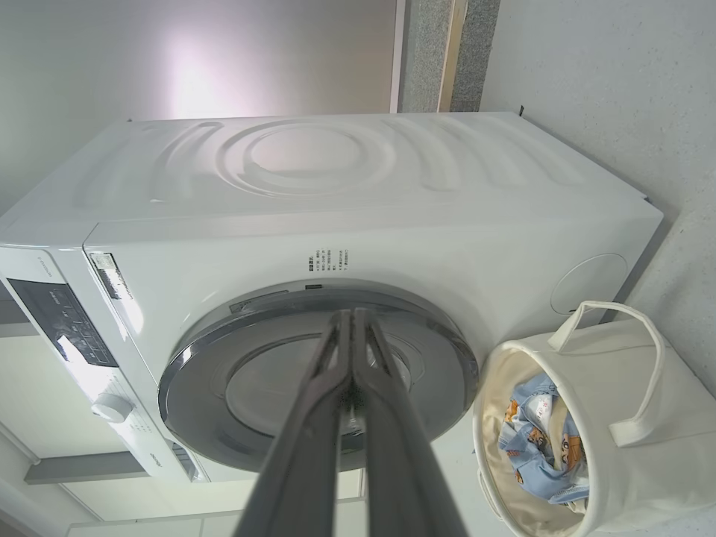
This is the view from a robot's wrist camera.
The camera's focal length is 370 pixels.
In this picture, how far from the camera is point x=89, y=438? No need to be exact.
Estimated at 167 cm.
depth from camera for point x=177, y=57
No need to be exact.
Close to 107 cm.
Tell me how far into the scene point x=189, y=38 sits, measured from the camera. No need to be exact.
Estimated at 105 cm.
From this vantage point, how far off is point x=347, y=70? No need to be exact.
It's roughly 117 cm from the lens.
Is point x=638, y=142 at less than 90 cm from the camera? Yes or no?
Yes
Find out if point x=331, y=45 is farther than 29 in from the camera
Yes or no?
Yes
